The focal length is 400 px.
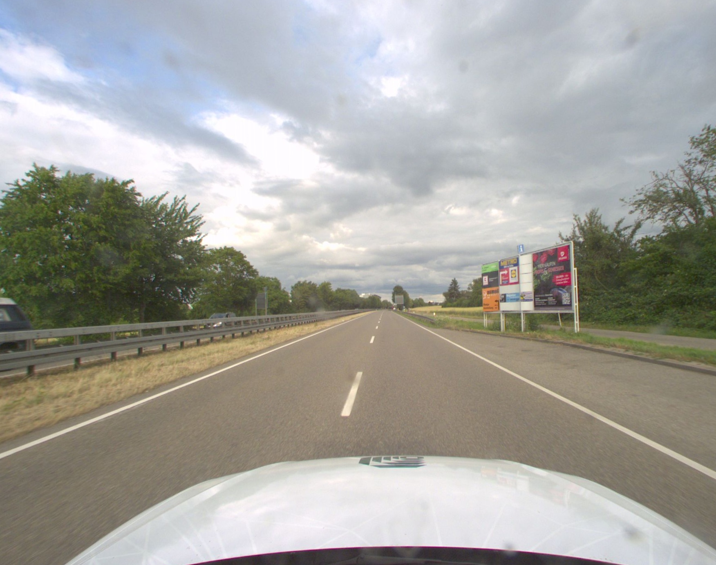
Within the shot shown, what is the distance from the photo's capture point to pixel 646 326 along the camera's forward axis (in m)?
17.6

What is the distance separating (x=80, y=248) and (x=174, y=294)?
9.94 meters

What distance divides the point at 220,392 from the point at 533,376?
6.42 metres

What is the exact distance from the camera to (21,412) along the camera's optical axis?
19.8ft

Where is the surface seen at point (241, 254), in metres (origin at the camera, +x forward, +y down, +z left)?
(53.50, -3.54, 14.97)

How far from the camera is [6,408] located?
20.5 feet

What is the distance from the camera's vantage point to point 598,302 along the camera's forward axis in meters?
23.7

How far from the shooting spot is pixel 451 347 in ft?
48.8

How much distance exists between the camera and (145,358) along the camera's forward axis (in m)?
12.8

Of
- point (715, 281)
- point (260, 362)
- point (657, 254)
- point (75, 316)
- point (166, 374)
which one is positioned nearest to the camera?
point (166, 374)

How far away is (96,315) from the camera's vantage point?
2824 centimetres

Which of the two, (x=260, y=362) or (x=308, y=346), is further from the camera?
(x=308, y=346)

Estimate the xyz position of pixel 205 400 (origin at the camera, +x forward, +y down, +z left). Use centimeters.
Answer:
(692, 202, 259)

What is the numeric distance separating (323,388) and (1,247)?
82.6ft

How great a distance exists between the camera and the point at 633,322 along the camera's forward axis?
19.2 meters

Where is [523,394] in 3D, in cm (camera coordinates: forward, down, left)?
(655, 192, -289)

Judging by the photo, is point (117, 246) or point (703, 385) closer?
point (703, 385)

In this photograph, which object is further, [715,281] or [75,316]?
[75,316]

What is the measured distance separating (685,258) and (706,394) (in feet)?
58.8

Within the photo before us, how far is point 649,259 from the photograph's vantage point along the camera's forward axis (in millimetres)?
21926

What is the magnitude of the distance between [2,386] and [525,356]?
12.6m

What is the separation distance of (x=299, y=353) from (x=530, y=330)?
1180cm

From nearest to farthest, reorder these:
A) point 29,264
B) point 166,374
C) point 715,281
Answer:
point 166,374
point 715,281
point 29,264
